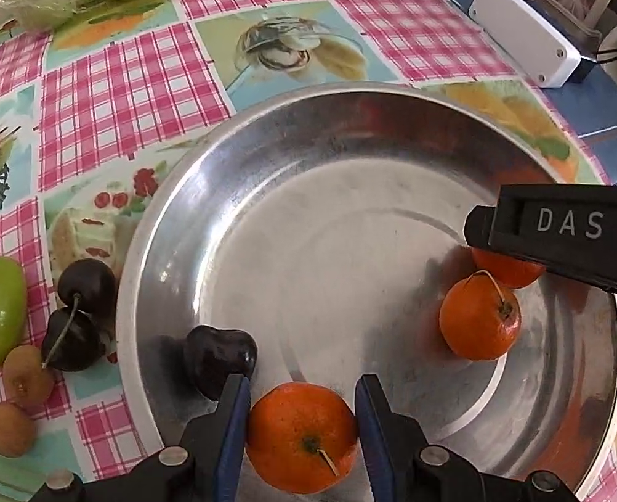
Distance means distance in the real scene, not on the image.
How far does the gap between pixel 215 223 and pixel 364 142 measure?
3.60 inches

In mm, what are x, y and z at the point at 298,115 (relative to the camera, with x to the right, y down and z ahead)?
(-4, -68, 179)

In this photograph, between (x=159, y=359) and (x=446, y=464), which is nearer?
(x=446, y=464)

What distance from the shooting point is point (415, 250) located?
18.5cm

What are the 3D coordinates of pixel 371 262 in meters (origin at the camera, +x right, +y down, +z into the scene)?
(0.030, 0.005, 0.179)

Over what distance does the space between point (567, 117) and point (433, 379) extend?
261 mm

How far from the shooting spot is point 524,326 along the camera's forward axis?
0.563ft

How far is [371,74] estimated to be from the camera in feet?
0.785

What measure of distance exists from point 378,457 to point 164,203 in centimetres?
12.2

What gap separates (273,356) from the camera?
0.156 meters

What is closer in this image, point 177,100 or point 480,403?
point 480,403

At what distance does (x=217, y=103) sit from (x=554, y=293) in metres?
0.224

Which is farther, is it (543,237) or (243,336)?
(243,336)

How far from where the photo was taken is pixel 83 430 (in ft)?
0.435

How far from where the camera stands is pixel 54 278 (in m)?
0.161

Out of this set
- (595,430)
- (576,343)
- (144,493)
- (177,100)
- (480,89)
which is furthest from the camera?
(480,89)

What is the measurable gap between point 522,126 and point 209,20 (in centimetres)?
25.1

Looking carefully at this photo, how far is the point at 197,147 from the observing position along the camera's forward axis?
0.520 feet

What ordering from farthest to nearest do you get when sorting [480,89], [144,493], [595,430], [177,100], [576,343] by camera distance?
[480,89] > [177,100] > [576,343] > [595,430] > [144,493]

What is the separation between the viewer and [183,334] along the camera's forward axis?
0.145m

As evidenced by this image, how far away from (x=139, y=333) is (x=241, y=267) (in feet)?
0.192

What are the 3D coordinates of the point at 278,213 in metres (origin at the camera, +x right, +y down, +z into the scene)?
(-0.015, -0.018, 0.183)

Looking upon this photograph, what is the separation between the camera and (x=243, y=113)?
0.554 feet
